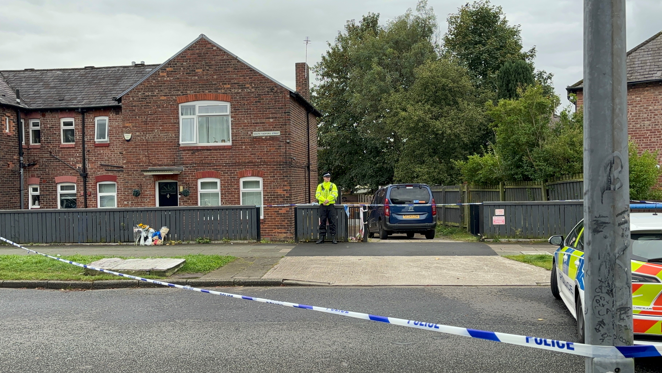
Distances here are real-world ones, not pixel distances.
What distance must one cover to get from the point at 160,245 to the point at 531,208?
9928 mm

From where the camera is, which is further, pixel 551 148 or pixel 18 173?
pixel 18 173

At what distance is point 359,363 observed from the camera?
4.97 m

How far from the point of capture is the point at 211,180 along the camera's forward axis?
61.7 ft

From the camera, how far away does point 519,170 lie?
18.0 m

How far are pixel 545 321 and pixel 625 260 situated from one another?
386 cm

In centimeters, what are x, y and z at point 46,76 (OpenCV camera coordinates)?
(-1265, -487, 2348)

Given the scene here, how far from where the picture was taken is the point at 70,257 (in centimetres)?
1103

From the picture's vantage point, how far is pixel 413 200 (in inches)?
635

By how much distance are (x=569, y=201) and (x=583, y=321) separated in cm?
927

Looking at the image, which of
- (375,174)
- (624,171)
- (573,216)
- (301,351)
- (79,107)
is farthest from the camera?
(375,174)

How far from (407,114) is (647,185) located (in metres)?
14.6

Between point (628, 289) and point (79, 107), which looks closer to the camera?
point (628, 289)

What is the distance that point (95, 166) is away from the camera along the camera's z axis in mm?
21330

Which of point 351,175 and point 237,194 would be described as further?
point 351,175

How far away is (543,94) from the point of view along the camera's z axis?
116 feet

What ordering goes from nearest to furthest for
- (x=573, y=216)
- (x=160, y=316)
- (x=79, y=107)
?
(x=160, y=316), (x=573, y=216), (x=79, y=107)

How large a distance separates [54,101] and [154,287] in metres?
16.4

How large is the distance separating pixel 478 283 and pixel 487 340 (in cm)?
318

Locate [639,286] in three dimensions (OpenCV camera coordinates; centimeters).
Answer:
(269, 87, 460)

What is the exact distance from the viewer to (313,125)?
23.8 m

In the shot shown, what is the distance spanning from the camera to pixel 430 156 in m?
29.8

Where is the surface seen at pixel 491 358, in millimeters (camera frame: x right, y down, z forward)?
(1537, 1649, 5060)
